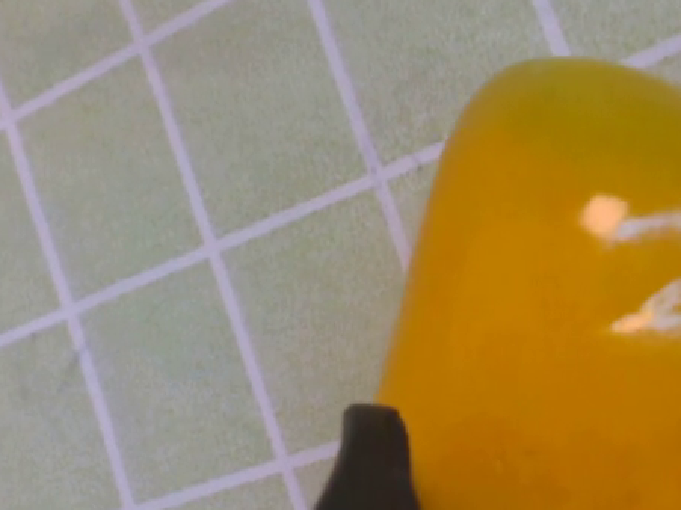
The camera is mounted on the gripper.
In camera coordinates, the spot at pixel (329,100) has a depth of 7.3 inches.
The spot at pixel (650,68) lies at roughly 6.4 inches from the camera.
Along the camera's viewing axis, the mango near (588,409) is 4.8 inches out.
The spot at pixel (637,380) lies at roughly 4.8 inches from the camera.
The camera's distance to the spot at pixel (390,332) comes out to 7.1 inches.
